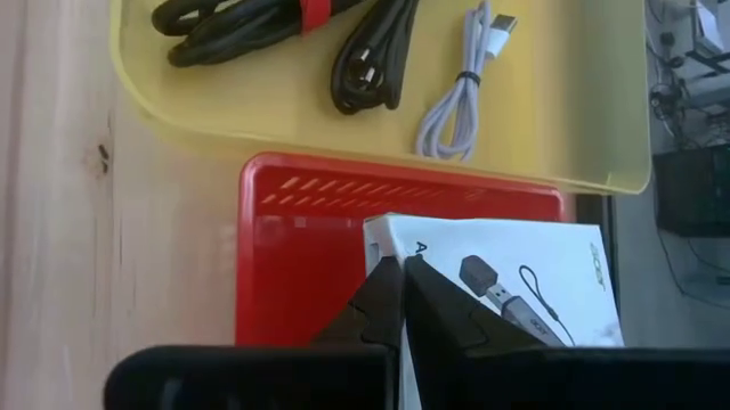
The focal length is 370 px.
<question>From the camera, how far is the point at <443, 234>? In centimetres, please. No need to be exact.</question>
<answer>Roughly 12 centimetres</answer>
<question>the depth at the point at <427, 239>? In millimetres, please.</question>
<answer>Roughly 116 millimetres</answer>
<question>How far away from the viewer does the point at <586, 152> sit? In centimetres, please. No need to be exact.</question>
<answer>Roughly 23 centimetres</answer>
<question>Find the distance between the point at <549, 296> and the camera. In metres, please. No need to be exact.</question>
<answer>Roughly 0.14 metres</answer>
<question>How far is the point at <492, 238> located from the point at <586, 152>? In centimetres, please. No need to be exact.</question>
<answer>Roughly 15 centimetres</answer>
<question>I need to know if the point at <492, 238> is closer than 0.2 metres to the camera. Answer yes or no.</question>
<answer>Yes</answer>
